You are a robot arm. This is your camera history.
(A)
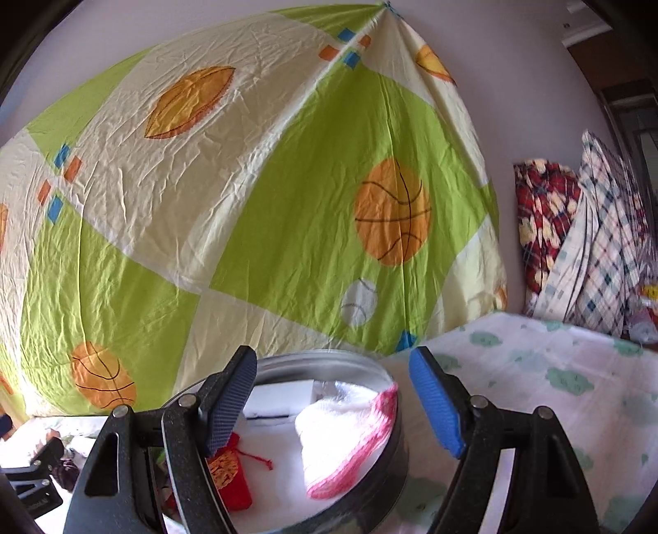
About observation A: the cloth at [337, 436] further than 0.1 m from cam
yes
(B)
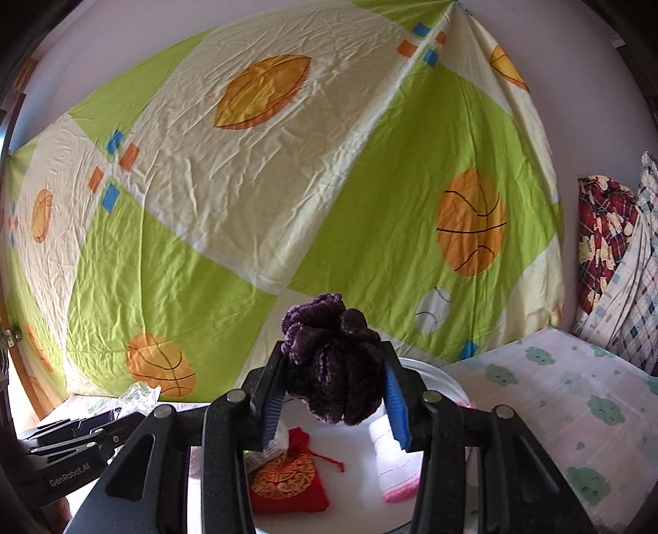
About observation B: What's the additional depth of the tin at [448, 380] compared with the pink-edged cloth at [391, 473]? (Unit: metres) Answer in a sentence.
The distance from the camera to the tin at [448, 380] exceeds that to the pink-edged cloth at [391, 473] by 0.073 m.
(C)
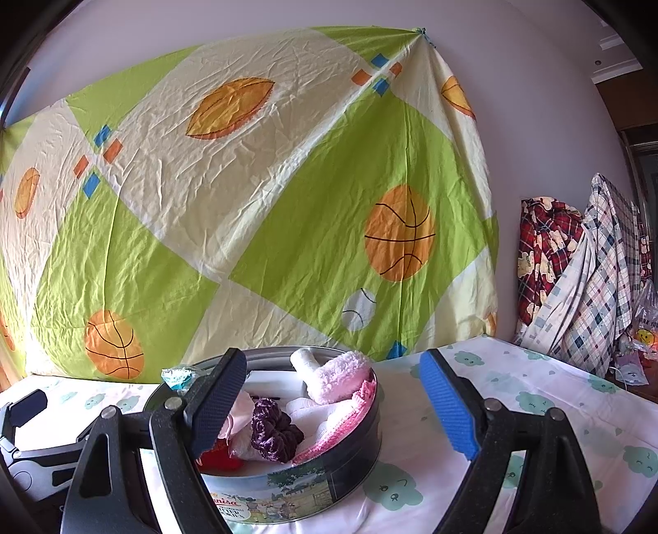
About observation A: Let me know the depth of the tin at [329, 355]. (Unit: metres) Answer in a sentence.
Along the camera's viewing axis, the tin at [329, 355] is 0.317 m out.
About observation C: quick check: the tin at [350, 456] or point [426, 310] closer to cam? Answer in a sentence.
Of point [426, 310] and the tin at [350, 456], the one nearer the lens is the tin at [350, 456].
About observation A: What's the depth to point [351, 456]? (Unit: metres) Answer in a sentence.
Point [351, 456] appears at a camera distance of 0.147 m.
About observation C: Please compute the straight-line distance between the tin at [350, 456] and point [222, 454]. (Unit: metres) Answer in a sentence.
From the tin at [350, 456] to point [222, 454] it is 0.121 m.
